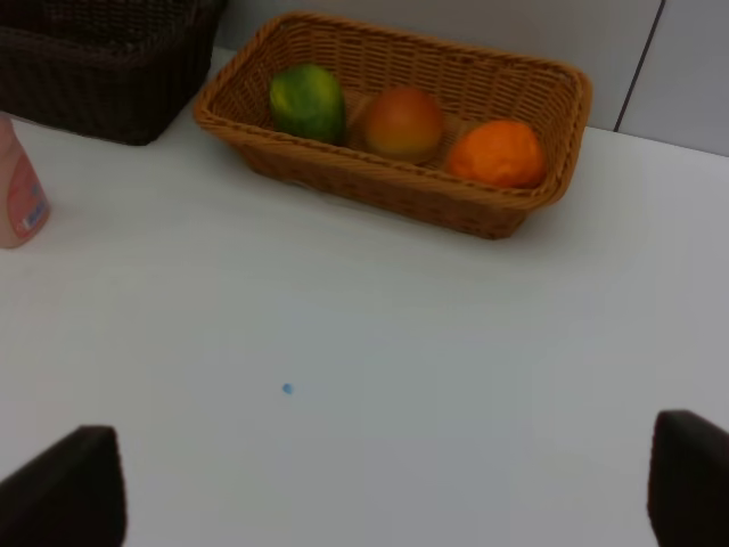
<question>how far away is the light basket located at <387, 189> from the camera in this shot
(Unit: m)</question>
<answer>0.517 metres</answer>
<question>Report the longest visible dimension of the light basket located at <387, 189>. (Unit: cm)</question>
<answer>28.3 centimetres</answer>
